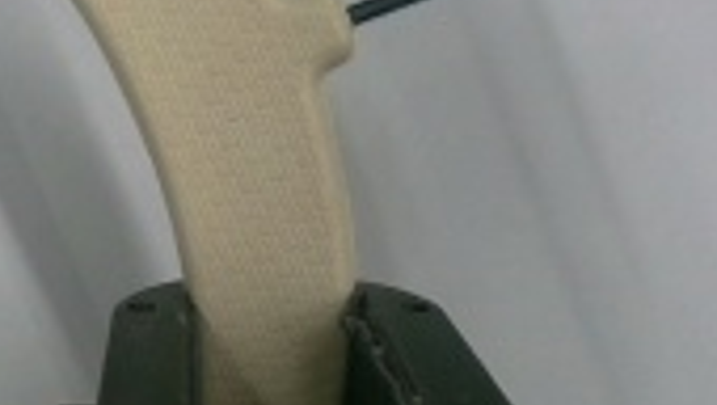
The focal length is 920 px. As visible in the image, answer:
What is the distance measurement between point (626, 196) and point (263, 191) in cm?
9.1

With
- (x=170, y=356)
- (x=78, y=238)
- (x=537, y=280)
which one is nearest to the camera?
(x=170, y=356)

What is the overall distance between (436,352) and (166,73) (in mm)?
35

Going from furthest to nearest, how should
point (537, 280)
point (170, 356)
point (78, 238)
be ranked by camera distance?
point (537, 280) > point (78, 238) > point (170, 356)

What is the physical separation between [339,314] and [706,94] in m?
0.100

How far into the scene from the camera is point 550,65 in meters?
0.156

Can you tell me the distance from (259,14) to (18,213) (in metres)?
0.062

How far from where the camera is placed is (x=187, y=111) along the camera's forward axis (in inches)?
3.30

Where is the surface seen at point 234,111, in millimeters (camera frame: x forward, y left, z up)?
(85, 12, 8)

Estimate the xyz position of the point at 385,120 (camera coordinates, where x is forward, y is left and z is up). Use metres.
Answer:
(0.146, -0.003, 0.012)

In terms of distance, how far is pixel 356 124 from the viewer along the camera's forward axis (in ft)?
0.475

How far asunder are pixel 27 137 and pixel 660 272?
105mm

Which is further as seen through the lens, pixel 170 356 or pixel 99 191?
pixel 99 191

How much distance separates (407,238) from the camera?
0.483 ft

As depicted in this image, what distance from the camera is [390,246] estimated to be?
0.146 meters

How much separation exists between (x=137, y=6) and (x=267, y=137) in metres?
0.017

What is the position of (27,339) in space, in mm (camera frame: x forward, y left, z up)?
(127, 48, -20)

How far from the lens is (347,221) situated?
90mm

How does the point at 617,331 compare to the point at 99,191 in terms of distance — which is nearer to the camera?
the point at 99,191

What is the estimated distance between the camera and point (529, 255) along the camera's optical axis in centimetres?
15.5

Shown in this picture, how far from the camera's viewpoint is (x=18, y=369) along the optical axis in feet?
0.414

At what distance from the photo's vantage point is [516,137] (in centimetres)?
15.4

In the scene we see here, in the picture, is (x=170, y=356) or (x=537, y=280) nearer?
(x=170, y=356)
